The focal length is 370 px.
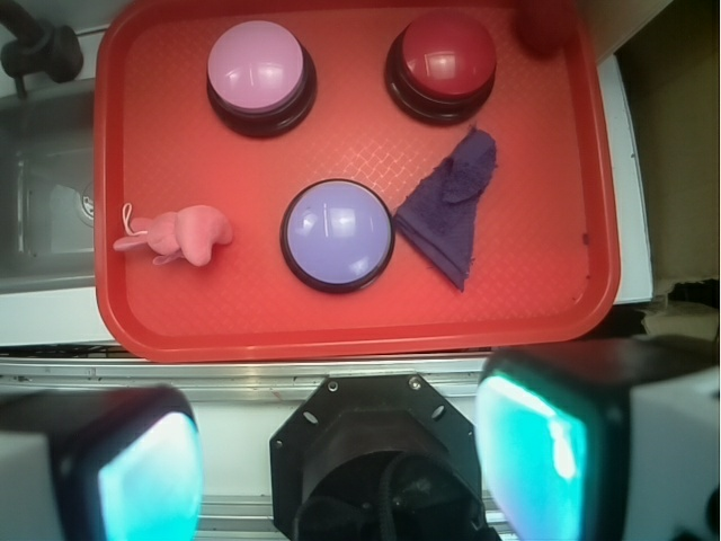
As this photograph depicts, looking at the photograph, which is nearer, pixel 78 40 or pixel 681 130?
pixel 681 130

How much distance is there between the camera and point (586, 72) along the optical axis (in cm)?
29.2

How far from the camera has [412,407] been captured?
0.895ft

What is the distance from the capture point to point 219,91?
266 millimetres

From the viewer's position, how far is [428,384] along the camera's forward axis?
0.905 feet

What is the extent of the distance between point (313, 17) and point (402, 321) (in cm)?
26.3

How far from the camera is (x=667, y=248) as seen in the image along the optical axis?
280 millimetres

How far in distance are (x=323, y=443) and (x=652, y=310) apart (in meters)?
0.286

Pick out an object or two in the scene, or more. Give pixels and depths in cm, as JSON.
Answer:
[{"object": "glossy pink-domed round button", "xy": [260, 76], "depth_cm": 26.3}, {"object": "red plastic tray", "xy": [531, 320], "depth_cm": 28.9}]

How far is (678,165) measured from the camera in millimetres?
265

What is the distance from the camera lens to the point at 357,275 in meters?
0.271

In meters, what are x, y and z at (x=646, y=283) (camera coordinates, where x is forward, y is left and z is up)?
(0.291, -0.252, -0.006)

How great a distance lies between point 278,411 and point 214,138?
0.733 ft

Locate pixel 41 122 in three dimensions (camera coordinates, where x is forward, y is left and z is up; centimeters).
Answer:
(30.0, 26.4, 13.4)

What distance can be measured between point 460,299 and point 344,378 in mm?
109

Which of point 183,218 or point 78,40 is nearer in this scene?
point 183,218

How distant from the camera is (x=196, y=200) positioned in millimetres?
294
